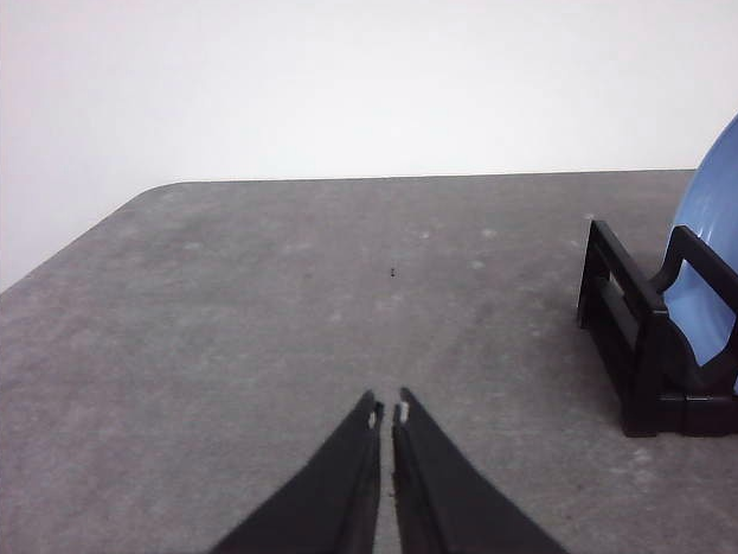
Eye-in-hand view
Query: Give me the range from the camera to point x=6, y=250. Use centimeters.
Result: 84.3cm
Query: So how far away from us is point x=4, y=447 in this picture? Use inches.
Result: 12.5in
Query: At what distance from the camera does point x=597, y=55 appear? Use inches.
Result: 25.5in
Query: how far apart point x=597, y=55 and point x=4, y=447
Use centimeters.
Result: 69.3cm
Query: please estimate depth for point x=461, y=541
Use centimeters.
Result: 6.9cm
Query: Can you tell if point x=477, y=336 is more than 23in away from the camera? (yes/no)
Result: No
